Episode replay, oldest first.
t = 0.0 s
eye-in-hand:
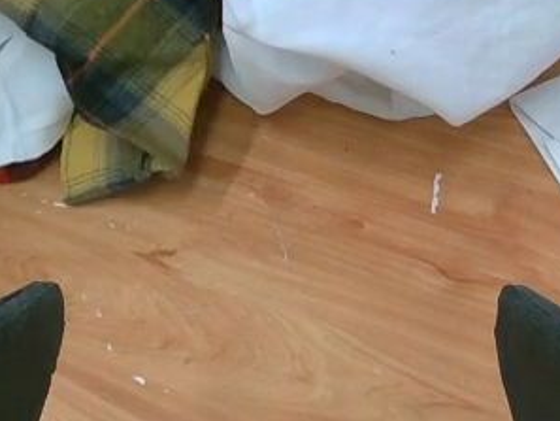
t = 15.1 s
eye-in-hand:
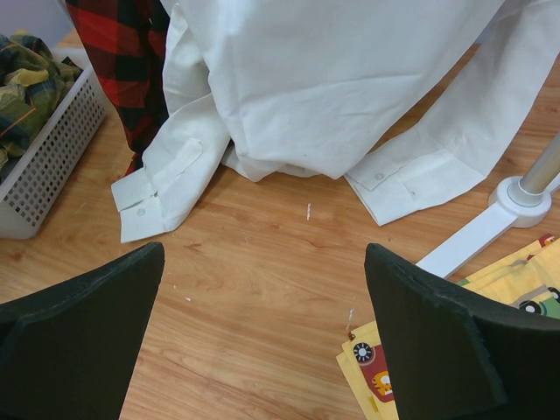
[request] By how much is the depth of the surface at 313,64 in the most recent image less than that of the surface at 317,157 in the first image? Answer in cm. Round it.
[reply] 10
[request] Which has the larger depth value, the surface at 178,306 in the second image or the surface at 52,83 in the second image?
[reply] surface at 52,83 in the second image
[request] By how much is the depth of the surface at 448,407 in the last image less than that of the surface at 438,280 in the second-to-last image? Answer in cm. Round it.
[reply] 30
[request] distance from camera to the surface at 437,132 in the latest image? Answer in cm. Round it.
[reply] 48
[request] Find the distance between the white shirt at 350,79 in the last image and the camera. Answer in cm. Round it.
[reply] 35
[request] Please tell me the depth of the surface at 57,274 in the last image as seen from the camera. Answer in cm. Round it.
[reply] 45
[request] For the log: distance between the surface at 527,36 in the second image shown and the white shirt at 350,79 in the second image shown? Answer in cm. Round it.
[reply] 20
